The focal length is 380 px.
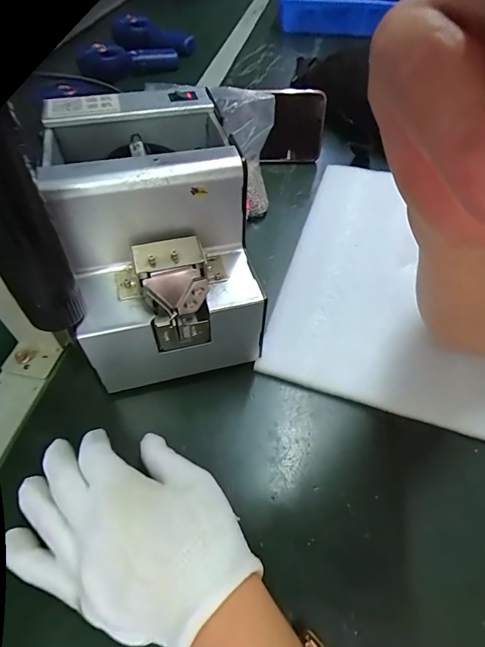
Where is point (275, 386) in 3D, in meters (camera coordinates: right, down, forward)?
(0.026, 0.051, 0.304)

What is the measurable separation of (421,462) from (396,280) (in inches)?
6.82

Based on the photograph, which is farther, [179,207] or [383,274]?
[383,274]

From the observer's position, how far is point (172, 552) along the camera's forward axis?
181 millimetres

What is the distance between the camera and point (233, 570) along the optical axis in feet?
0.600

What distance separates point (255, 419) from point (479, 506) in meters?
0.160

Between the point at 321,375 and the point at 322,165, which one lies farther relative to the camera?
the point at 322,165

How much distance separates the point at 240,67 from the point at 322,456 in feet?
2.209

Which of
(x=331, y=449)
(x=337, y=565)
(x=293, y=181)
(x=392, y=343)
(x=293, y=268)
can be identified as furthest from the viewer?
(x=293, y=181)

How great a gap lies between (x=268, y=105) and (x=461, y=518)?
1.270ft

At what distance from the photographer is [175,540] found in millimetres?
185

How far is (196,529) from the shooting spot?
7.50 inches

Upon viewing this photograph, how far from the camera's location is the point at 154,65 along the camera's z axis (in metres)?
0.688

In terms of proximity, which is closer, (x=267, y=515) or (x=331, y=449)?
(x=267, y=515)

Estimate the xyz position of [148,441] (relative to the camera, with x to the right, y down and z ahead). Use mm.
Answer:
(-65, 82, 261)

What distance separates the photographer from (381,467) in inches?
10.50

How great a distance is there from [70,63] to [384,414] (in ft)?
2.626

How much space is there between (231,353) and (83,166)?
0.162 metres

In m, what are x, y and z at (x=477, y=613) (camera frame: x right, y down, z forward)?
(0.136, 0.168, 0.219)

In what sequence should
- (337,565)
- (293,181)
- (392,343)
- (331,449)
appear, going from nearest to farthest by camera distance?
(337,565) → (331,449) → (392,343) → (293,181)

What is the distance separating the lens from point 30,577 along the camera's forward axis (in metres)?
0.214

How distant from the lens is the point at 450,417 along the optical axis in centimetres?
28.3

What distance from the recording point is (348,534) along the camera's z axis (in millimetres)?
241
